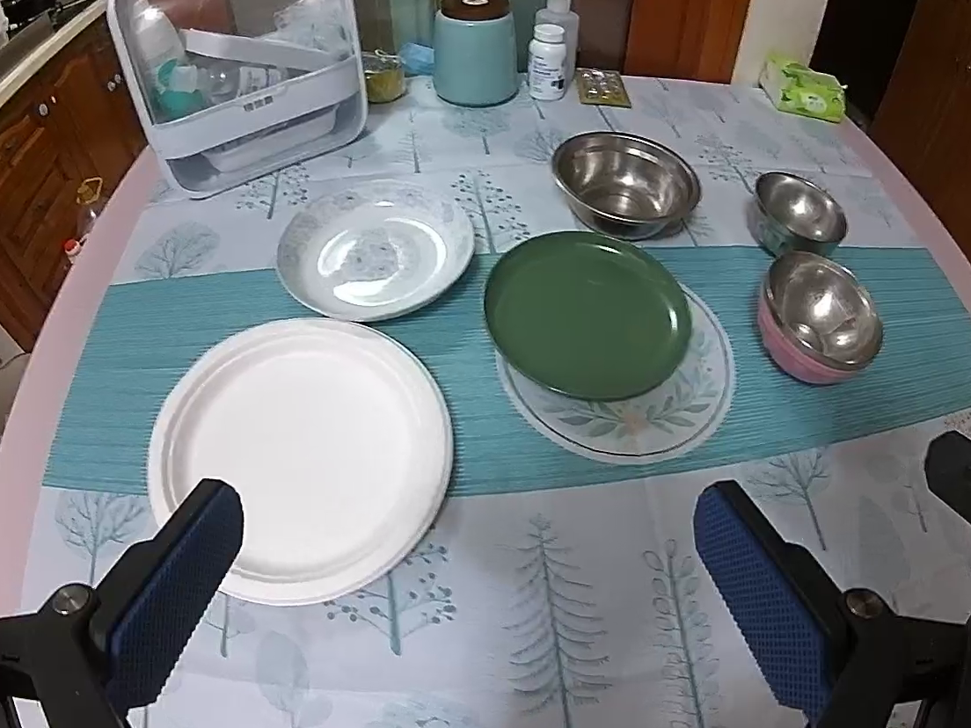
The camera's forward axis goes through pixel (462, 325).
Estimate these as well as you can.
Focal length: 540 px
Query: With axes x right, y up, z backward, give the vector in cm that goes from the camera to the teal canister.
Result: (1.3, 34.8, -59.8)
